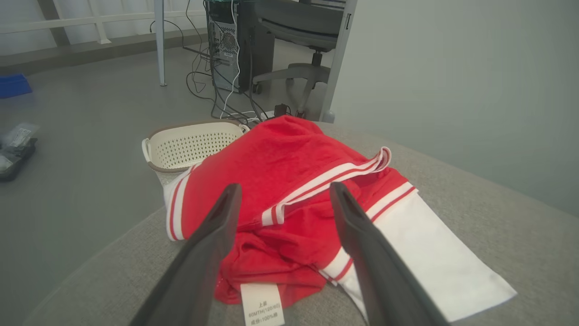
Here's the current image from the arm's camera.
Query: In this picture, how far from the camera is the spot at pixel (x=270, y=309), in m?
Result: 0.149 m
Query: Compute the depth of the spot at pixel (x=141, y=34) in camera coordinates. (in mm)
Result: 1822 mm
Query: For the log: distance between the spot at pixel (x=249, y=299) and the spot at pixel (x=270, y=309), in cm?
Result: 1.6 cm
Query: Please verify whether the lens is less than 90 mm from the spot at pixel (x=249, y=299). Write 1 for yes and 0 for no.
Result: 0
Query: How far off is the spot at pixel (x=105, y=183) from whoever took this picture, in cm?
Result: 76.3 cm
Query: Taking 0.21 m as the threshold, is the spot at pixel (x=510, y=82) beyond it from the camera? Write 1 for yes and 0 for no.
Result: 1
